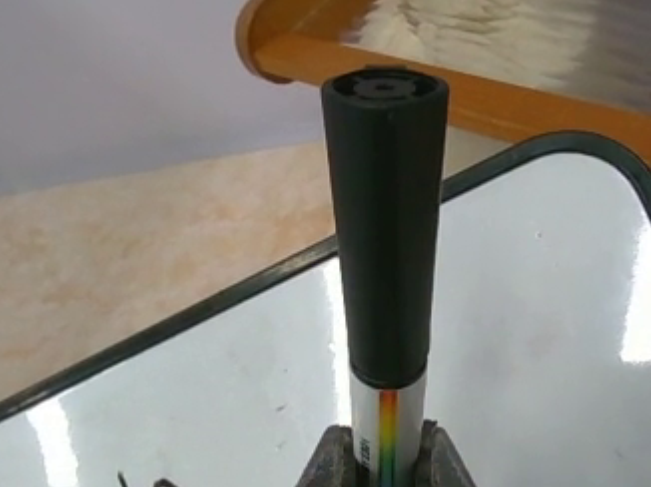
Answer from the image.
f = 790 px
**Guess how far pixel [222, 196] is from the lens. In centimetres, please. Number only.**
61.7

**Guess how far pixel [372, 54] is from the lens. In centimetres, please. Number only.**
33.4

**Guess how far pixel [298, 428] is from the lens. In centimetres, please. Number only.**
21.4

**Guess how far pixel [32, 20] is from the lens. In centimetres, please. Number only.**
62.8

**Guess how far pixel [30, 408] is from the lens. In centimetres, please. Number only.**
24.7

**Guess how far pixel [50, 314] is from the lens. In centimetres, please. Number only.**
62.5

